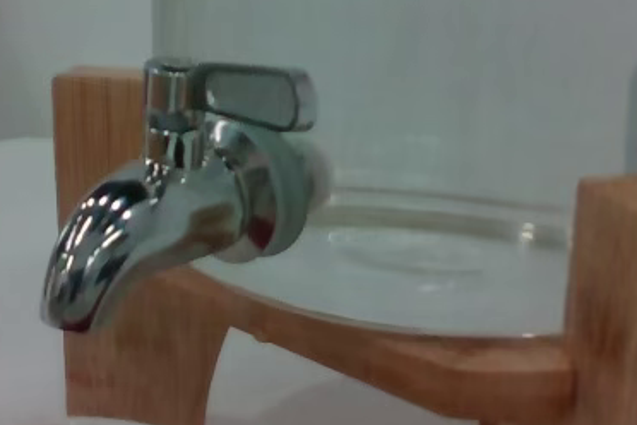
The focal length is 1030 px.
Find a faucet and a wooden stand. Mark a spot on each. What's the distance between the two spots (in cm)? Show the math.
Faucet: pixel (218, 185), depth: about 23.3 cm
Wooden stand: pixel (600, 415), depth: about 22.1 cm
Offset across the image: about 9.4 cm
Depth offset = 23.3 - 22.1 = 1.2 cm
Distance = sqrt(offset across the image^2 + depth offset^2) = sqrt(9.4^2 + 1.2^2) = 9.5 cm
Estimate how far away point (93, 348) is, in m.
0.335
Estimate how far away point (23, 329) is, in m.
0.490
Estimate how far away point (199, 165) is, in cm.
23.2
